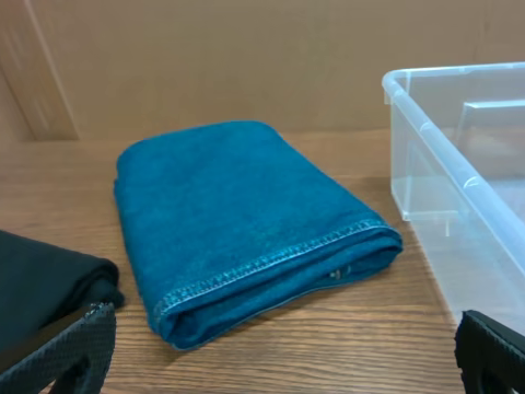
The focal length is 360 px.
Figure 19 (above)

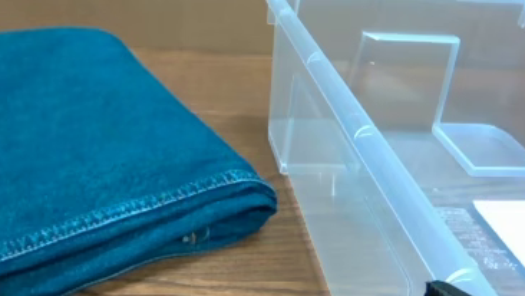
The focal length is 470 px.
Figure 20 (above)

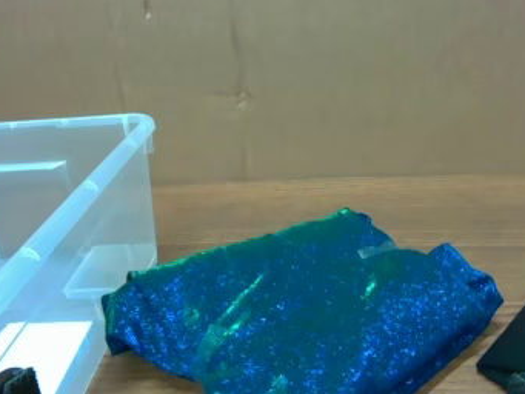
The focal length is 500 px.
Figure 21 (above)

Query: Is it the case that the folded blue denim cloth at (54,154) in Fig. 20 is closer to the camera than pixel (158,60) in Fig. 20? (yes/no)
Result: yes
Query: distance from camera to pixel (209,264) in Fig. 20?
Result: ~30.9 centimeters
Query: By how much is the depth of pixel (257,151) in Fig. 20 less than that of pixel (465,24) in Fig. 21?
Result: 11.5 centimeters
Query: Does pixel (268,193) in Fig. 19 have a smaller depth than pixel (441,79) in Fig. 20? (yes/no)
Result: yes
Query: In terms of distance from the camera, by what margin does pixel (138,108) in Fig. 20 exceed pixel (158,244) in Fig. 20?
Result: ~7.2 centimeters
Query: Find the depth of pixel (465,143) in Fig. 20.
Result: ~48.0 centimeters
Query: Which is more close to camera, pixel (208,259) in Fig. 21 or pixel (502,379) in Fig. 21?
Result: pixel (502,379) in Fig. 21
